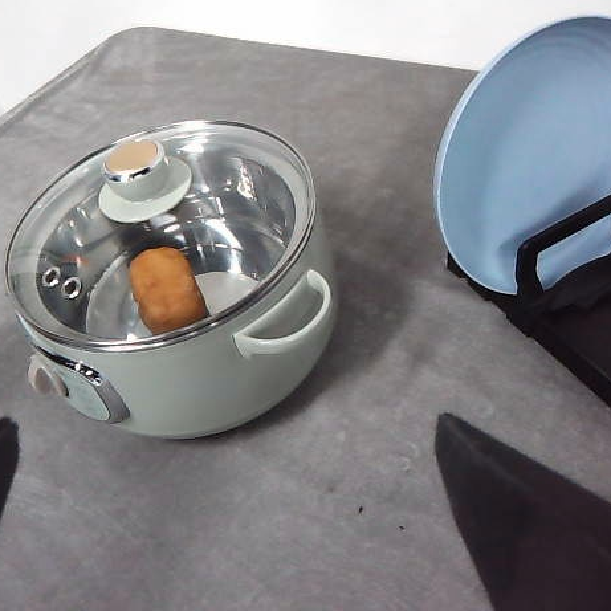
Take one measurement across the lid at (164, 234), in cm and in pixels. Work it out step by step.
True span ≈ 23.7 cm
Endpoints: (17, 308), (305, 164)
Span in the image = √((305 - 17)² + (308 - 164)²) = 322 px
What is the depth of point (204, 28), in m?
0.956
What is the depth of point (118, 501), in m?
0.457
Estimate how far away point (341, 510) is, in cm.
40.8
